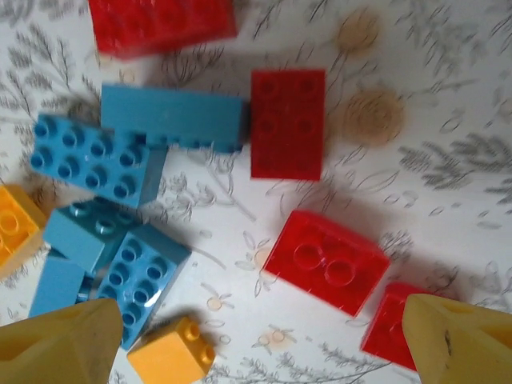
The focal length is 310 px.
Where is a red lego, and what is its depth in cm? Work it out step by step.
Location: (286, 98)
Endpoints: (288, 70), (288, 178)
Size in pixels = 178 - 70 = 108 px
Physical size ~ 4.6 cm
Distance = focal length * physical size / size in pixels = 310 * 4.6 / 108 = 13.2 cm
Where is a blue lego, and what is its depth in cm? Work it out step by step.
Location: (77, 154)
Endpoints: (35, 141), (159, 182)
Size in pixels = sqrt((159 - 35)**2 + (182 - 141)**2) = 131 px
Physical size ~ 6.6 cm
Distance = focal length * physical size / size in pixels = 310 * 6.6 / 131 = 15.6 cm
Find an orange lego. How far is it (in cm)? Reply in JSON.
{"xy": [174, 355], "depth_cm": 17.2}
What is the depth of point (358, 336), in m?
0.166
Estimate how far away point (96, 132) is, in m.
0.152
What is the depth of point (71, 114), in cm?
17.5
